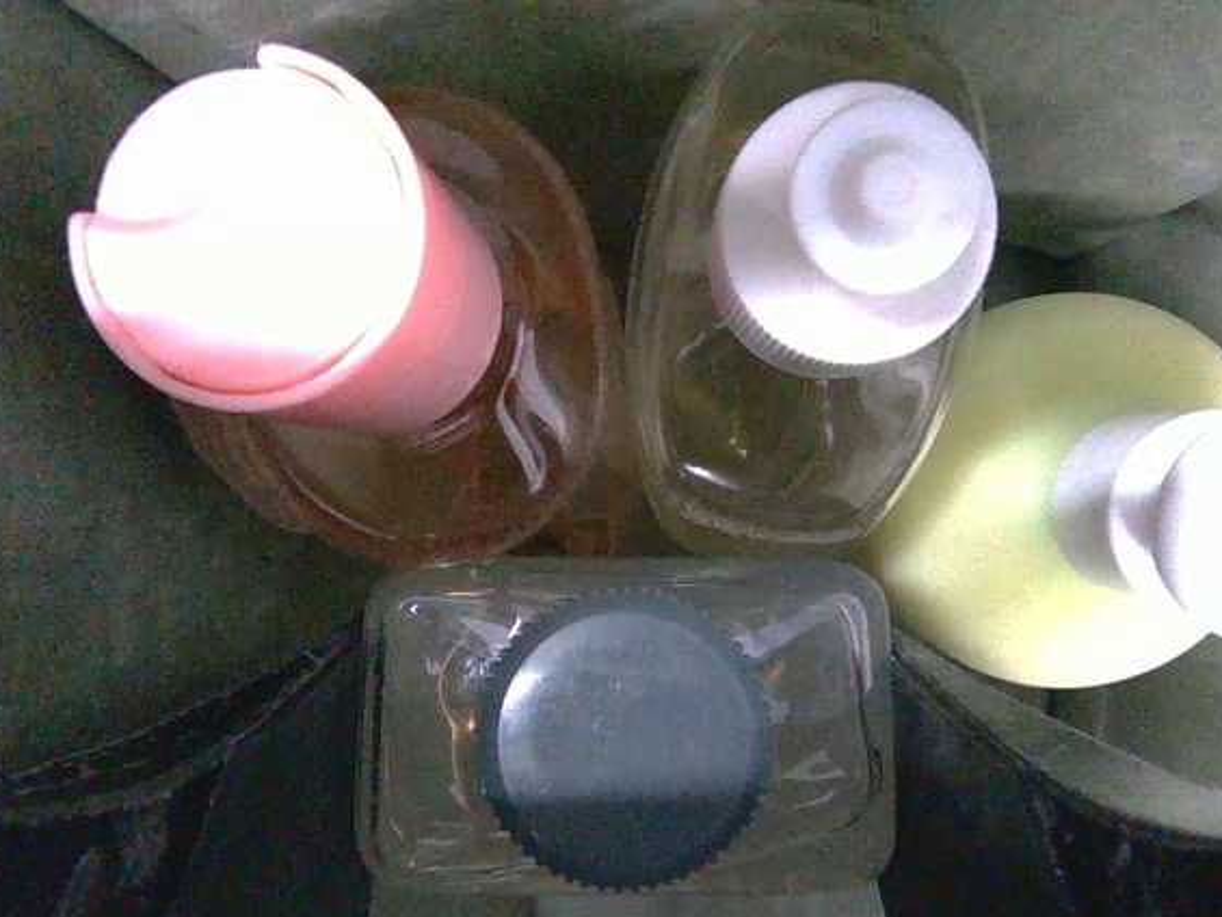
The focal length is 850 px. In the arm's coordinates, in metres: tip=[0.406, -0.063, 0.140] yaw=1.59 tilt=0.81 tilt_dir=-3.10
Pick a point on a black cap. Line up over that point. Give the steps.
Black cap: pixel (626, 723)
Where the gripper would land: (646, 631)
Gap right in the picture ≈ 0.000 m
Gap up in the picture ≈ 0.004 m
Picture right, in the arm's axes = (cos(yaw), sin(yaw)) = (cos(1.59), sin(1.59)) = (-0.019, 1.000)
Picture up, in the arm's axes = (-sin(yaw), cos(yaw)) = (-1.000, -0.019)
Move = gap right × picture right + gap up × picture up = 0.000 × (-0.019, 1.000) + 0.004 × (-1.000, -0.019) = (-0.004, 0.000) m
Target = tip + move = (0.406, -0.063) + (-0.004, 0.000) = (0.402, -0.063) m
Length of the move = √((-0.004)² + 0.000²) = 0.004 m
Lined up to begin with (within 0.02 m)? 0.004 < 0.02, so yes
